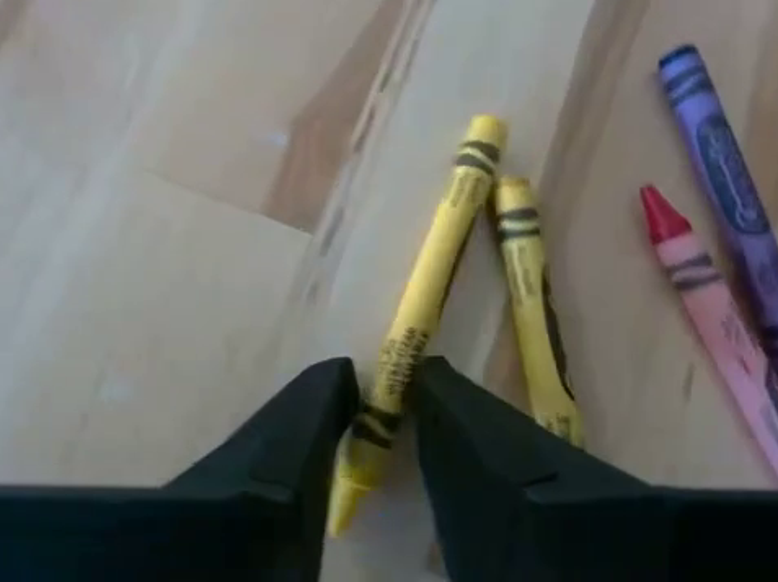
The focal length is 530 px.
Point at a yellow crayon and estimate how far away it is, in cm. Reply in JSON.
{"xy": [364, 449], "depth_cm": 9.0}
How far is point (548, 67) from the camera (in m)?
0.111
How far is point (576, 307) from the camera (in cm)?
9.8
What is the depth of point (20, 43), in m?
0.108
